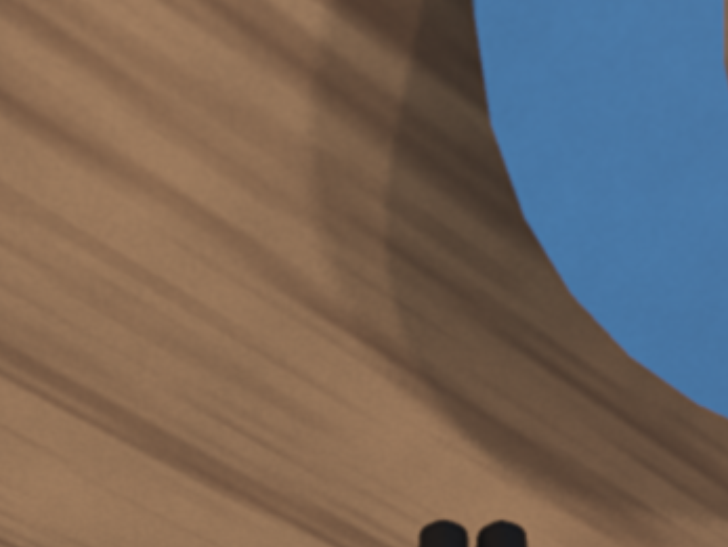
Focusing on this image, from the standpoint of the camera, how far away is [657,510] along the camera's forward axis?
0.503ft

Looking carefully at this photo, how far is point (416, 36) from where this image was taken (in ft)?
0.373

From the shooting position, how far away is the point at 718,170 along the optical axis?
9.5cm

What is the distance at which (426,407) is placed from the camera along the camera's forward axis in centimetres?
14.3

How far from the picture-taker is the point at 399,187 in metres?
0.124

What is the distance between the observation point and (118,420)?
0.480ft
